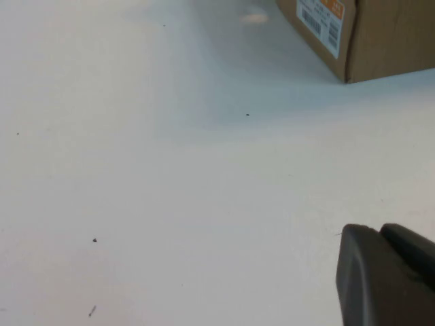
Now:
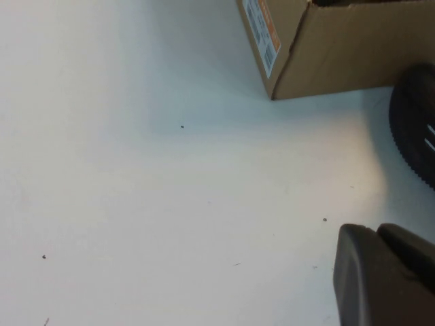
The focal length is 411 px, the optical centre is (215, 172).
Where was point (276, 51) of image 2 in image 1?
[341, 18]
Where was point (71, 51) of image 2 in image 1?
[130, 71]
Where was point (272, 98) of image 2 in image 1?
[345, 79]
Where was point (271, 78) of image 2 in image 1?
[340, 54]
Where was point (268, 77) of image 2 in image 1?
[336, 57]
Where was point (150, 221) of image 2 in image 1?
[219, 197]
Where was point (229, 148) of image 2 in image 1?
[303, 126]
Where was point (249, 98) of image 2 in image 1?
[318, 85]
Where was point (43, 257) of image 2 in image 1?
[94, 240]
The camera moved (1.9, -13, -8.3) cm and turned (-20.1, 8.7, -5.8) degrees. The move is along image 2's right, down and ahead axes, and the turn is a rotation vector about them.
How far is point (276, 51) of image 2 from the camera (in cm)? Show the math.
Match in image 1: (341, 18)
Lens distortion: small
Without the rotation = (341, 18) rotated by (20.1, -8.7, 5.8) degrees = (320, -154)
Disparity in y = -154 - 51 = -205 px
Pixels from centre = -154 - 172 = -326 px
Depth = (focal length × move down - pixels from centre × move ahead) / disparity = (411 × (-13) - (-326) × (-8.3)) / (-205) = (-5343 - 2705.8) / (-205) = -8048.8 / (-205) = 39.3 cm
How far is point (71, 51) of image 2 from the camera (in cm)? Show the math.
Match in image 1: (130, 71)
Lens distortion: small
Without the rotation = (130, 71) rotated by (20.1, -8.7, 5.8) degrees = (61, -129)
Disparity in y = -129 - 51 = -180 px
Pixels from centre = -129 - 172 = -301 px
Depth = (focal length × move down - pixels from centre × move ahead) / disparity = (411 × (-13) - (-301) × (-8.3)) / (-180) = (-5343 - 2498.3) / (-180) = -7841.3 / (-180) = 43.6 cm
